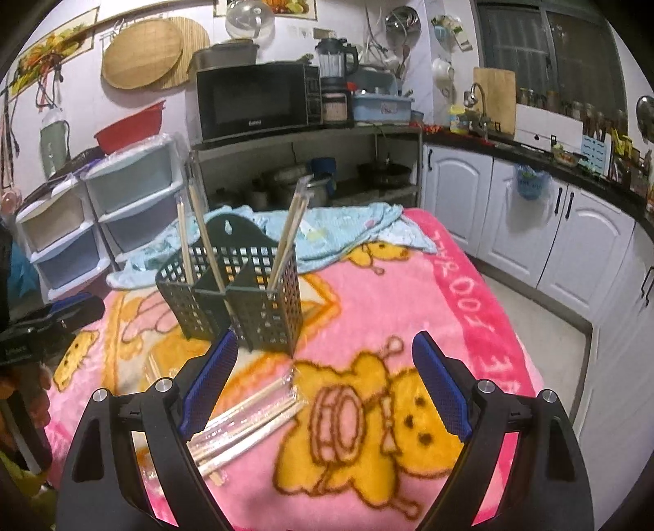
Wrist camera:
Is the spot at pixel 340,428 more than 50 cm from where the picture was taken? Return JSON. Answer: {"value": false}
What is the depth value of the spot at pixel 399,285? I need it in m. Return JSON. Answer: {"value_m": 0.402}
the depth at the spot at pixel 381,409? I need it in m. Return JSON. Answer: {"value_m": 0.233}
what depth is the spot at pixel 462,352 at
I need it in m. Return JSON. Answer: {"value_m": 0.278}
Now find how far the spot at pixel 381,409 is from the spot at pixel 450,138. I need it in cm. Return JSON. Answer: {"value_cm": 134.2}
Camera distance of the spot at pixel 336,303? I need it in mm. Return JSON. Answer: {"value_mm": 380}
